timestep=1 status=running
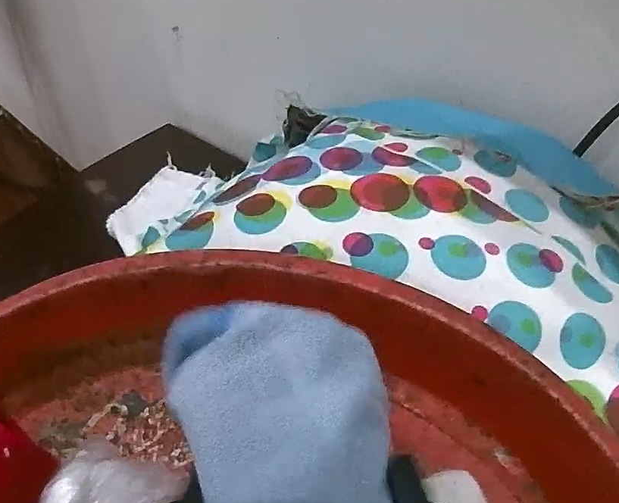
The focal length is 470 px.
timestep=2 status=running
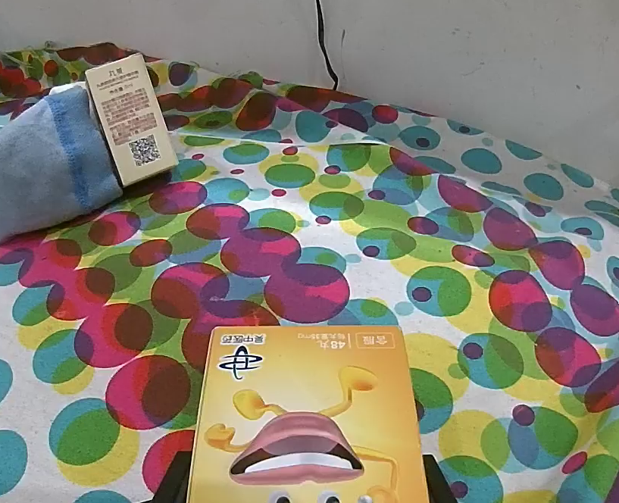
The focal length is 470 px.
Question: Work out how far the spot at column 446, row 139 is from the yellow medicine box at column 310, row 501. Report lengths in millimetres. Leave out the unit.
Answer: 232

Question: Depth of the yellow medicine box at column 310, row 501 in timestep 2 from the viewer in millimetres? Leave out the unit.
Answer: 82

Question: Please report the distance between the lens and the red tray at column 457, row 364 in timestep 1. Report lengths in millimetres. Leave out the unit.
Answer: 152

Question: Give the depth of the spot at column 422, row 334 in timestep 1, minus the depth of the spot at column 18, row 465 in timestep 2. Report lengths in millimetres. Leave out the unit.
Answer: 43

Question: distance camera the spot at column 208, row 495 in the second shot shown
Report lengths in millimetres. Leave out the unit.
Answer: 83

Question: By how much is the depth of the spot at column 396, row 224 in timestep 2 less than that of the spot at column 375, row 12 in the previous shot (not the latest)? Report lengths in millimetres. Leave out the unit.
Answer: 106

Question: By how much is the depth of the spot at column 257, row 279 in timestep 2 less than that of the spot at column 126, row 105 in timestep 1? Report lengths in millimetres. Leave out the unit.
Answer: 523

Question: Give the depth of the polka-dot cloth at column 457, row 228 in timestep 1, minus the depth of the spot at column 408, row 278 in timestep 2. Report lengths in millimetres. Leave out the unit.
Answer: 27

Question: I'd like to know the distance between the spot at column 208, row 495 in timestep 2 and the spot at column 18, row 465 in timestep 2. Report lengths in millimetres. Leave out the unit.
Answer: 77

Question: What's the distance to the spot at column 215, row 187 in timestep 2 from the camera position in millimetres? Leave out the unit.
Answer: 223

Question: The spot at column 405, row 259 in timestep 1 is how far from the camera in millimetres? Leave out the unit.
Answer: 190

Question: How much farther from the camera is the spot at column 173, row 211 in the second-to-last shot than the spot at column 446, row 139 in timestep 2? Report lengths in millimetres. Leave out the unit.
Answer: 192

